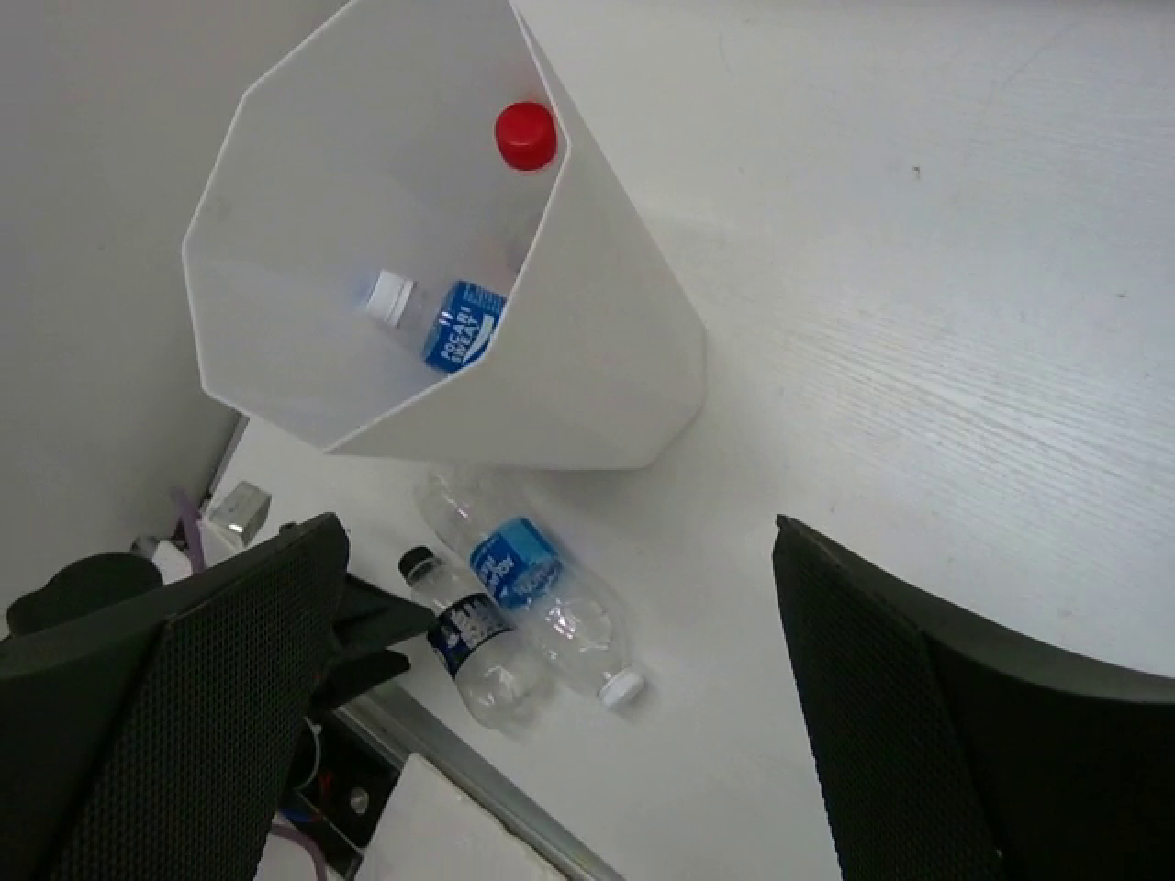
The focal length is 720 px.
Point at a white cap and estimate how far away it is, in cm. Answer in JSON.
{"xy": [626, 683], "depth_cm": 47.7}
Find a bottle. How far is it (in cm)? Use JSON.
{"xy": [500, 678], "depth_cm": 53.1}
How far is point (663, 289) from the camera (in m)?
0.416
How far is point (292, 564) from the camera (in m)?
0.124
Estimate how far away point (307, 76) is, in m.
0.366
